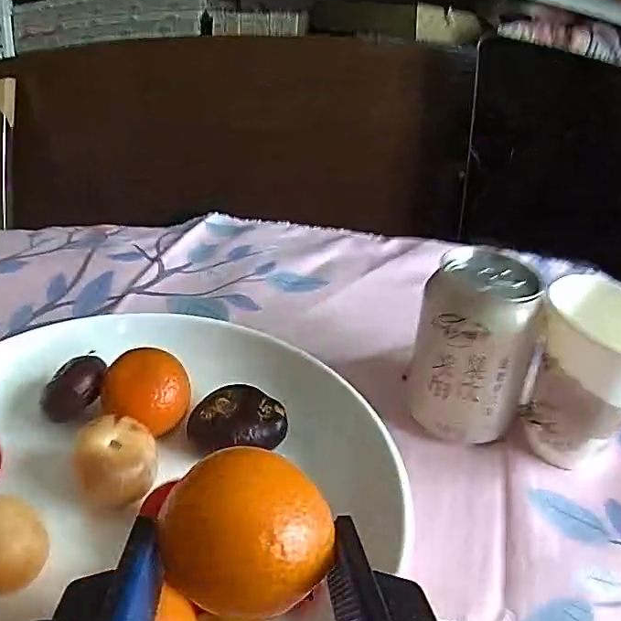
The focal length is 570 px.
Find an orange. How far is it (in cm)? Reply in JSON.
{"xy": [148, 388], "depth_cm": 26.5}
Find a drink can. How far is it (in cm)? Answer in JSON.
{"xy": [483, 297], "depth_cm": 24.1}
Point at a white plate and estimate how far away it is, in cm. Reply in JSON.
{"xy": [336, 442], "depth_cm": 26.2}
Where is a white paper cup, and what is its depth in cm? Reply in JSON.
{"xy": [610, 342], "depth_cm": 23.0}
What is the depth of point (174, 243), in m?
0.45
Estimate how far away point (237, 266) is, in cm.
42.8
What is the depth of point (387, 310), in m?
0.39
